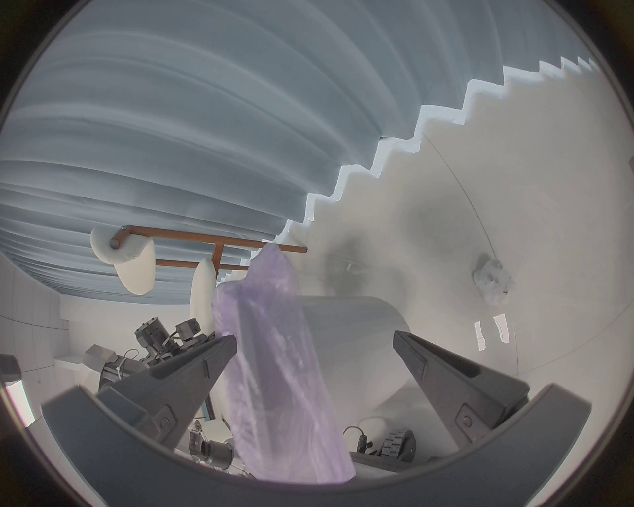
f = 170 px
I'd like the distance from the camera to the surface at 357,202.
24.1 inches.
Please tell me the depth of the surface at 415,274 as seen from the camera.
17.6 inches.
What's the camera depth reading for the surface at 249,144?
16.0 inches.
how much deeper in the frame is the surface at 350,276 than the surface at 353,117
8.1 inches.
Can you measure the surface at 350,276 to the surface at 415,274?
9.0 inches.
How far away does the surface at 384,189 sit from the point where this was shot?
21.1 inches.
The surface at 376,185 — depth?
22.0 inches.
